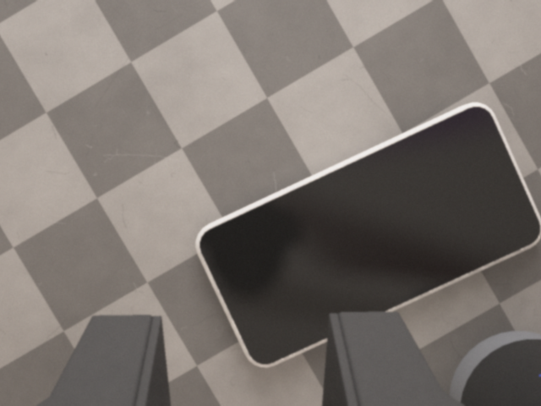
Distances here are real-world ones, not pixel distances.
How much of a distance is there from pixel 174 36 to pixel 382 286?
0.528ft

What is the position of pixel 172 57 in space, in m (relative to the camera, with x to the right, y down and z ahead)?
(-0.049, -0.072, 0.286)

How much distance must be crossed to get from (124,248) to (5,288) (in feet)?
0.21

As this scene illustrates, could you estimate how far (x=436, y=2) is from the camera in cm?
29.0

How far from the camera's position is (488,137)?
286 mm

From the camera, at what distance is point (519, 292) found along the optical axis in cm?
29.9

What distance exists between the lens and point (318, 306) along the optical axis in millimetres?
286

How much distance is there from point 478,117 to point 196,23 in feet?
0.48

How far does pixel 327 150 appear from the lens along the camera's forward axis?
0.956ft

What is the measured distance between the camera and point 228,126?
0.948 feet

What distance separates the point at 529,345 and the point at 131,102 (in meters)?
0.22

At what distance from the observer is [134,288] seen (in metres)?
0.29

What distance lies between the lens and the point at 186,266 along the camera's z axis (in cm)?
29.1

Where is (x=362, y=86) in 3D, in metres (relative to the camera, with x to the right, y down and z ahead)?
(0.046, -0.058, 0.291)
